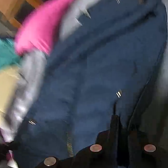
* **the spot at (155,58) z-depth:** 19.9 cm.
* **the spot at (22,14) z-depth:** 108.7 cm.
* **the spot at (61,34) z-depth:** 76.2 cm.
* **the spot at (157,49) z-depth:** 20.5 cm.
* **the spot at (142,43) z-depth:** 24.0 cm.
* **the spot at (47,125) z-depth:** 34.2 cm.
